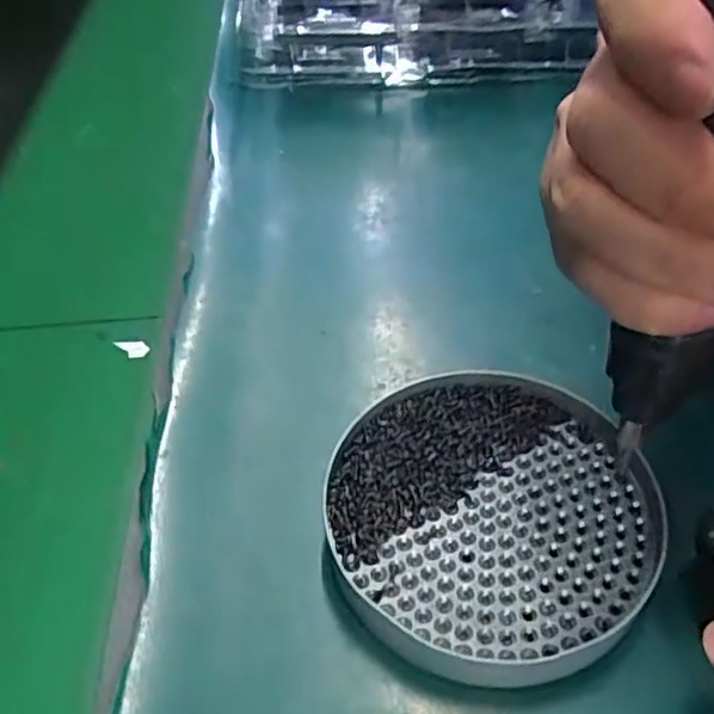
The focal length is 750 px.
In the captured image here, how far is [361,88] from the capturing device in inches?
19.56

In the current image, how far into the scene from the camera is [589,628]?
0.235m

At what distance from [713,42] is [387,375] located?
0.640 feet

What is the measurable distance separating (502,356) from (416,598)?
0.422 ft

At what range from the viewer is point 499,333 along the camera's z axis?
13.51 inches

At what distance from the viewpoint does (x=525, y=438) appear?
28.5 cm

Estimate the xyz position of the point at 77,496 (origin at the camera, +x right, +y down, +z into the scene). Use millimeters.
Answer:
(-113, 56, 303)

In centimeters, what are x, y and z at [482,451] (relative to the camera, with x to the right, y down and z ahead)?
(4.7, 3.6, 28.0)

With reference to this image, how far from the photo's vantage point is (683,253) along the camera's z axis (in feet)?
0.605

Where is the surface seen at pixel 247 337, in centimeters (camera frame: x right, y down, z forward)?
(-4.9, -0.9, 33.9)

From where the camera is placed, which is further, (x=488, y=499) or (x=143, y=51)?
(x=143, y=51)

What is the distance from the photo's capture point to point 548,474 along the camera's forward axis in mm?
276

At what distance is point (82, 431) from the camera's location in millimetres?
326

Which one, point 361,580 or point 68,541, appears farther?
point 68,541

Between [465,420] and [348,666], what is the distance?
3.93 inches

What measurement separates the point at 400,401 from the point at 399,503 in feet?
0.144

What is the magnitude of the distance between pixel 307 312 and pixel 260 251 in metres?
0.050

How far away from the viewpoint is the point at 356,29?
1.486 feet

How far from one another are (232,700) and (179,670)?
0.064 feet

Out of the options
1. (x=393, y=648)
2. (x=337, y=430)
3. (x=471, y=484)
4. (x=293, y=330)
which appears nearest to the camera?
(x=393, y=648)

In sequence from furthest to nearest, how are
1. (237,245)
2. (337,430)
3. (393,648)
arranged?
(237,245) > (337,430) > (393,648)

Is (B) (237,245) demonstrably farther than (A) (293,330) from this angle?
Yes

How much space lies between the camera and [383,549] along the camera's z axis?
256 millimetres
